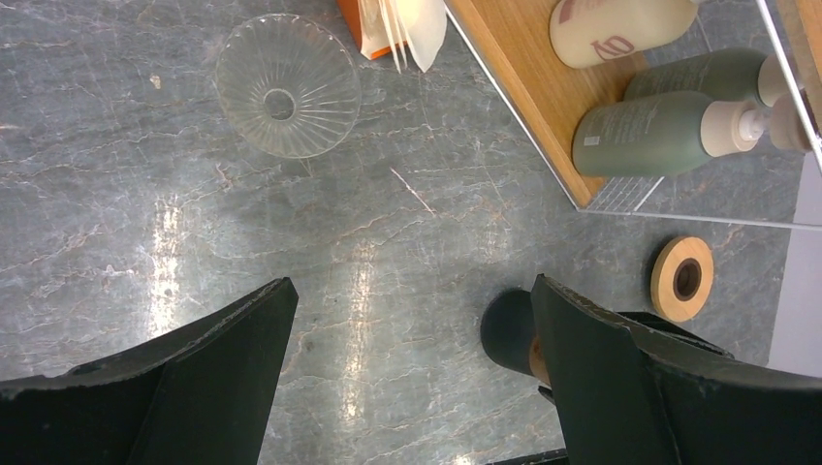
Which is horizontally closer to the image's right edge, the cream bottle at (600, 29) or the grey-green bottle at (735, 75)?
the grey-green bottle

After the wrist spins the camera half a turn around its viewing axis, where would the cream bottle at (600, 29) be relative to the grey-green bottle at (735, 75): right or left?
right

